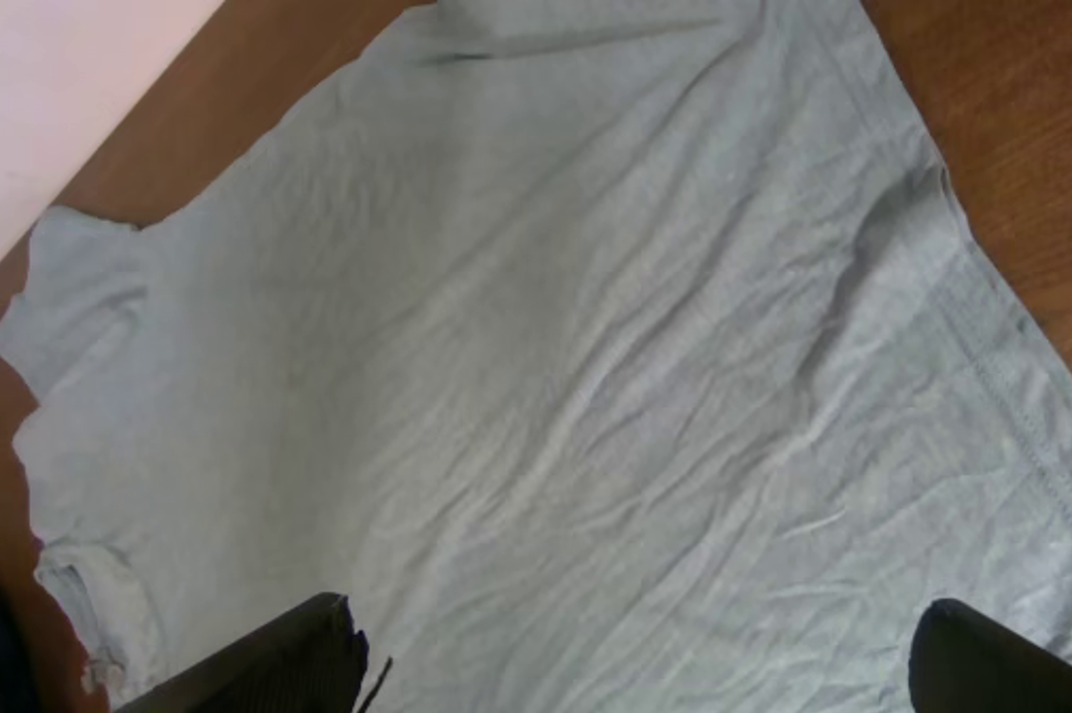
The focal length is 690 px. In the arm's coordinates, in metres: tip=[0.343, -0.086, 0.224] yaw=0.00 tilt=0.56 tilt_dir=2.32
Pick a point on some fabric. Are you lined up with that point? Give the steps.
Fabric: at (572, 370)
Spot straight below the gripper: (840, 444)
Gap right in the image ≈ -0.137 m
Gap up in the image ≈ 0.031 m
Image right, in the arm's axes = (cos(yaw), sin(yaw)) = (cos(0.00), sin(0.00)) = (1.000, 0.000)
Image up, in the arm's axes = (-sin(yaw), cos(yaw)) = (0.000, 1.000)
Move = gap right × image right + gap up × image up = -0.137 × (1.000, 0.000) + 0.031 × (0.000, 1.000) = (-0.137, 0.031) m
Target = tip + move = (0.343, -0.086) + (-0.137, 0.031) = (0.206, -0.055) m
Length of the move = √((-0.137)² + 0.031²) = 0.140 m
Lined up (within 0.02 m)? 0.140 ≥ 0.02, so no
